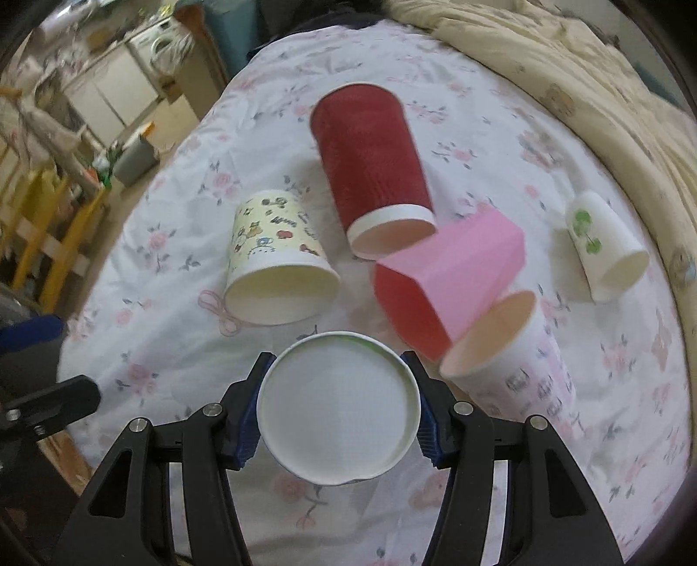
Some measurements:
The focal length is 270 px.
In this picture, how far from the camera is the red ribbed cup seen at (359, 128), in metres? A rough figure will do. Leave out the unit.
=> 0.16
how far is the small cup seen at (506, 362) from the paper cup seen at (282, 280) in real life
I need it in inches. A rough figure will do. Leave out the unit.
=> 5
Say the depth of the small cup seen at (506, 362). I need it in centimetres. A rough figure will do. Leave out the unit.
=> 10
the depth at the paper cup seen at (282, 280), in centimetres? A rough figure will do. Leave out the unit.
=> 14
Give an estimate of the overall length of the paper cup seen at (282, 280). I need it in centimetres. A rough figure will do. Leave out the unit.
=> 9
